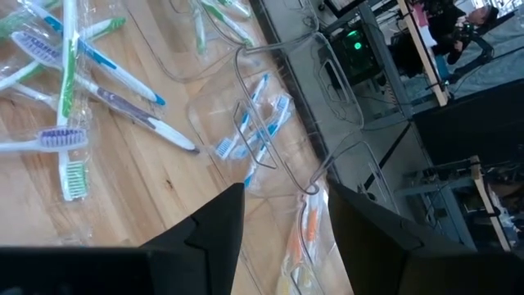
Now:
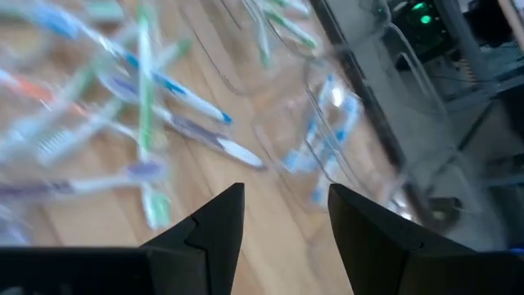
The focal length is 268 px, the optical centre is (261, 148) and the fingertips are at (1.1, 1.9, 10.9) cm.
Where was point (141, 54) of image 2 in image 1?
[65, 18]
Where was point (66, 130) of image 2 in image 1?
out of view
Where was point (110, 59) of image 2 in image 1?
[26, 17]
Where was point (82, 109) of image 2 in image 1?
out of view
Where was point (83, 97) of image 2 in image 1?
out of view
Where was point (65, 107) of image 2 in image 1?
out of view
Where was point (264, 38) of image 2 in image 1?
[201, 28]
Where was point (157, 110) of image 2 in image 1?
[80, 79]
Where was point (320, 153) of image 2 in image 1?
[252, 143]
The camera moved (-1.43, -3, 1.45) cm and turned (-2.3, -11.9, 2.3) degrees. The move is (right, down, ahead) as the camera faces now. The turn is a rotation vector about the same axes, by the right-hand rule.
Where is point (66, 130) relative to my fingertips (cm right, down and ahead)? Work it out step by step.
Same point in image 1: out of view, so can't triangulate
Depth by eye ≈ 20.2 cm
Right of the camera ≈ -14.9 cm
Down from the camera ≈ -1.3 cm
From the fingertips = (right, down, depth) − fingertips = (-14.9, -1.3, 20.2) − (1.1, 1.9, 10.9) = (-16.0, -3.2, 9.3) cm
Would closing now pinch that exact spot? no
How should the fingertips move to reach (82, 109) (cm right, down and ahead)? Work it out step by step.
Same point in image 1: out of view, so can't triangulate
Depth by eye ≈ 21.5 cm
Right of the camera ≈ -14.6 cm
Down from the camera ≈ -3.2 cm
From the fingertips = (right, down, depth) − fingertips = (-14.6, -3.2, 21.5) − (1.1, 1.9, 10.9) = (-15.7, -5.1, 10.6) cm
Would closing now pinch that exact spot? no
